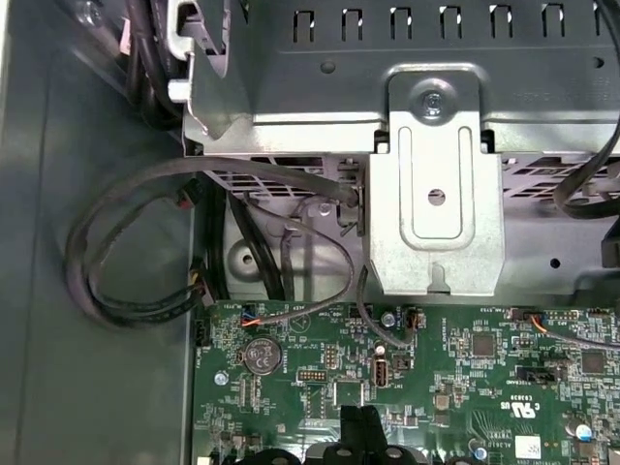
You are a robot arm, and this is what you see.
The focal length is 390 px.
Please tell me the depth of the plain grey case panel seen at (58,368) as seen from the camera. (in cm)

roughly 11.5cm

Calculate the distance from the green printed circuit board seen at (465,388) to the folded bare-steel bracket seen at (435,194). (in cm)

roughly 12.9cm

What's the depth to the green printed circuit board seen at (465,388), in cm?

roughly 20.5cm

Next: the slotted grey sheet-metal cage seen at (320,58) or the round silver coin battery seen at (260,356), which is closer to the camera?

the slotted grey sheet-metal cage

